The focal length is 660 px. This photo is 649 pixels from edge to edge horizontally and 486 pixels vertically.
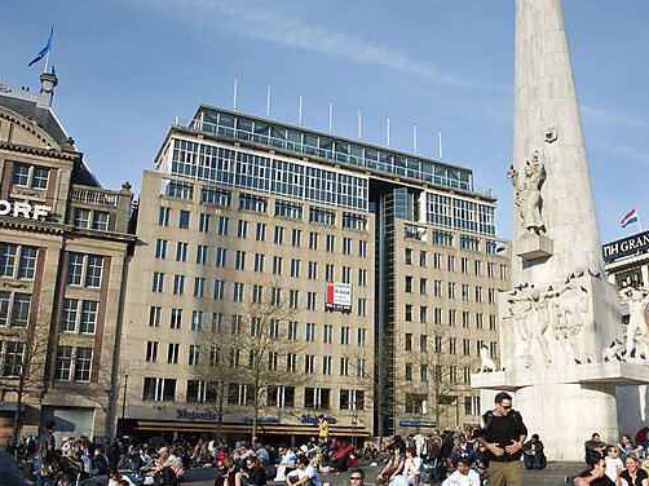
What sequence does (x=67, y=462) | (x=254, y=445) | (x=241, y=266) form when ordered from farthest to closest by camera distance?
(x=241, y=266), (x=254, y=445), (x=67, y=462)

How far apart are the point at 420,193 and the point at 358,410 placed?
87.5 ft

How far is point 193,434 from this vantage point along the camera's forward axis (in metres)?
52.5

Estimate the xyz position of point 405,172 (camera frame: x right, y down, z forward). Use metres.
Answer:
(9.46, -8.15, 77.07)

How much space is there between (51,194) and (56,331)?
35.6ft

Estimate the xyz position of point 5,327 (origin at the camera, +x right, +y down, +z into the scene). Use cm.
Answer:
(-2281, 613, 4846)

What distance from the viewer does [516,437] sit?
935 centimetres

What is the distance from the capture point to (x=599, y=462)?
9988 mm

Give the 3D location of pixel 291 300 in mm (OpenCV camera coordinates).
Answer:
(-2977, 5314, 60729)

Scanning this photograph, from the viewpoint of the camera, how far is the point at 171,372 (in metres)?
53.8

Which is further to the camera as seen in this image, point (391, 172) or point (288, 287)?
point (391, 172)

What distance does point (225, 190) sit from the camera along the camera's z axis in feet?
203

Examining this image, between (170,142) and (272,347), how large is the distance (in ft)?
70.1

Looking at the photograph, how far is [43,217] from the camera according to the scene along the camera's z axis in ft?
167

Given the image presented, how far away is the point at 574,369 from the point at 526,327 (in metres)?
2.10

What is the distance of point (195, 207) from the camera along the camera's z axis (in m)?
59.2

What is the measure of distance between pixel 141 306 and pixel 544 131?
40.8 m

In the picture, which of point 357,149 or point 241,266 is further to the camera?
point 357,149

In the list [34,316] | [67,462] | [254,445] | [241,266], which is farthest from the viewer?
[241,266]

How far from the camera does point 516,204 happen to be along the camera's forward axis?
20911mm

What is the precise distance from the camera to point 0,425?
18.6 feet

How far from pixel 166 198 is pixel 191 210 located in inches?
94.2

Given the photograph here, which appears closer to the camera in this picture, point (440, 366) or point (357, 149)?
point (440, 366)
